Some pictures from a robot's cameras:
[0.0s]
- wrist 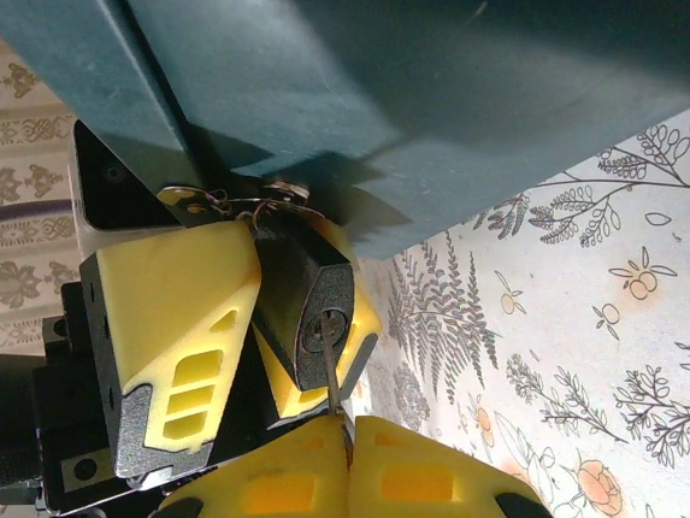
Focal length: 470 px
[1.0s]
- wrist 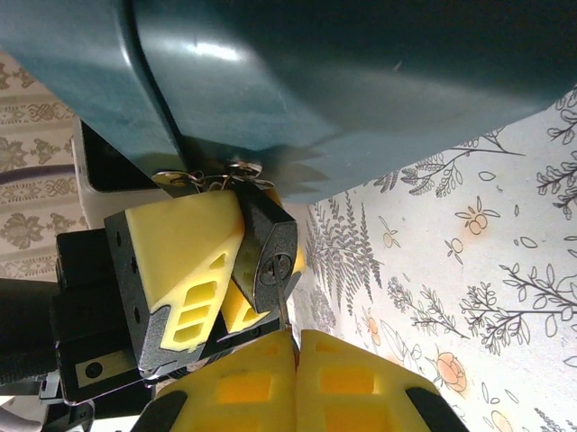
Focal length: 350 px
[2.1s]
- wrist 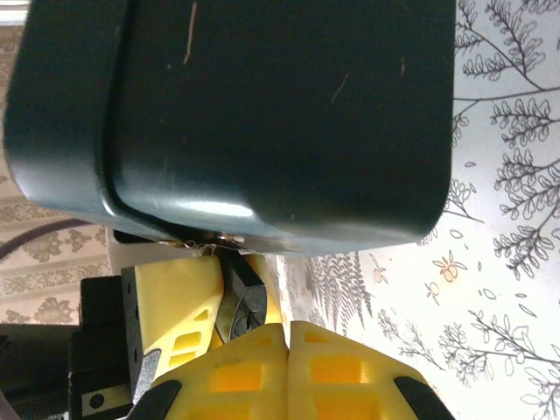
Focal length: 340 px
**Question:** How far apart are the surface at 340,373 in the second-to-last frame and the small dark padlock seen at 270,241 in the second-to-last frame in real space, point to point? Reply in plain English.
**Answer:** distance from the surface at 340,373 in the second-to-last frame to the small dark padlock seen at 270,241 in the second-to-last frame is roughly 1.5 inches

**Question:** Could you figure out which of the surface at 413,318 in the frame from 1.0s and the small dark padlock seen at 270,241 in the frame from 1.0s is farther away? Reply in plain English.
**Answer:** Comparing how far the surface at 413,318 in the frame from 1.0s and the small dark padlock seen at 270,241 in the frame from 1.0s are from the camera, the farther is the surface at 413,318 in the frame from 1.0s.

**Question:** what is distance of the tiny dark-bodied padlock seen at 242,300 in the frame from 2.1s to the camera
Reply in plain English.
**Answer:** The tiny dark-bodied padlock seen at 242,300 in the frame from 2.1s appears at a camera distance of 4.5 inches.

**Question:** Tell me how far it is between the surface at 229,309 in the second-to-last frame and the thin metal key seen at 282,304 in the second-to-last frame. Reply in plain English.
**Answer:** From the surface at 229,309 in the second-to-last frame to the thin metal key seen at 282,304 in the second-to-last frame it is 1.3 inches.

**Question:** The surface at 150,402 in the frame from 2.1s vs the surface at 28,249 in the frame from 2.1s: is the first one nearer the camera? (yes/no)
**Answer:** Yes

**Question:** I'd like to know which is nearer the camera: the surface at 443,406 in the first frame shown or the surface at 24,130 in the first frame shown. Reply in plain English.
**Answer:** In the comparison between the surface at 443,406 in the first frame shown and the surface at 24,130 in the first frame shown, the closer to the camera is the surface at 443,406 in the first frame shown.

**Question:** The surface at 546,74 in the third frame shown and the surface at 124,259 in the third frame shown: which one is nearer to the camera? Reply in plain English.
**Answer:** The surface at 546,74 in the third frame shown and the surface at 124,259 in the third frame shown differ in depth, and the closer of them is the surface at 546,74 in the third frame shown.

